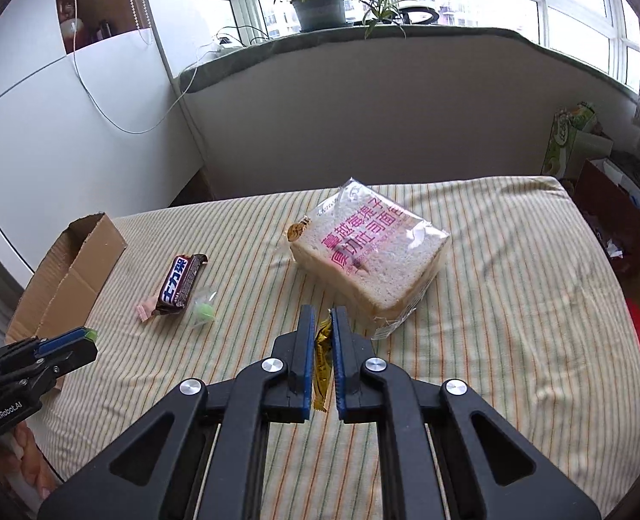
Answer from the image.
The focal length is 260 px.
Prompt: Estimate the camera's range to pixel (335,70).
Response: Approximately 497 mm.

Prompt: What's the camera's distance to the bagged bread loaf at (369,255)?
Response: Its depth is about 179 mm.

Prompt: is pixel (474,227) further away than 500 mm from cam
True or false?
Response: False.

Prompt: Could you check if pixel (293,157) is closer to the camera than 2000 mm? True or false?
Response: True.

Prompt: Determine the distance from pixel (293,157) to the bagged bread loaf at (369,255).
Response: Straight line: 605 mm.

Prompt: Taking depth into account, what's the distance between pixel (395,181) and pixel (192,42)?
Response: Approximately 816 mm.

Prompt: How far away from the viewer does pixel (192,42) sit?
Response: It's 566 mm away.

